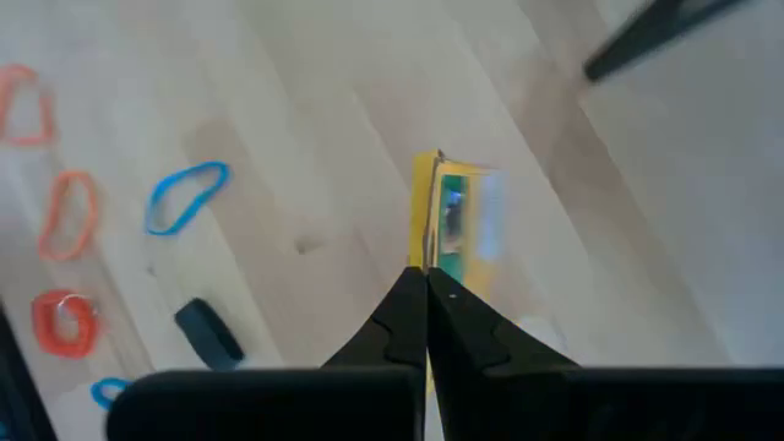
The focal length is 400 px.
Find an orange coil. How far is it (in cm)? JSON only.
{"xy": [69, 175], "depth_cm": 31.8}
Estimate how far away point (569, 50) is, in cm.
29.3
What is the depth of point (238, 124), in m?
0.309
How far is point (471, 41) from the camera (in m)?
0.299
